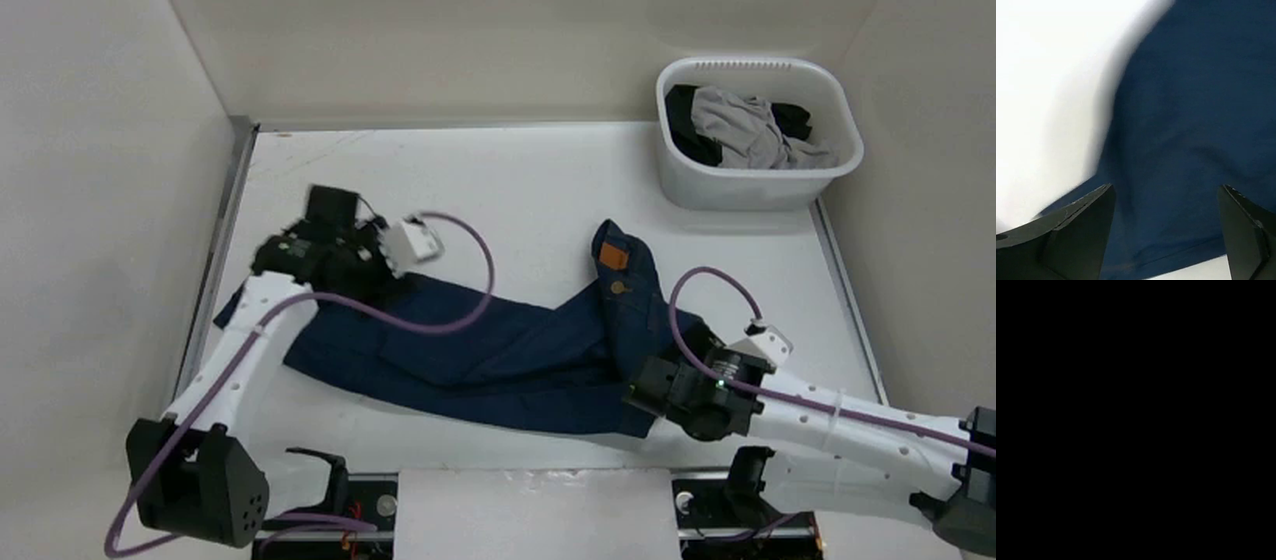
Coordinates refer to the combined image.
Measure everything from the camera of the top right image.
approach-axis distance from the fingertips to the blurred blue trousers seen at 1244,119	10.9 cm
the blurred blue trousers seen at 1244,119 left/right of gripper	Right
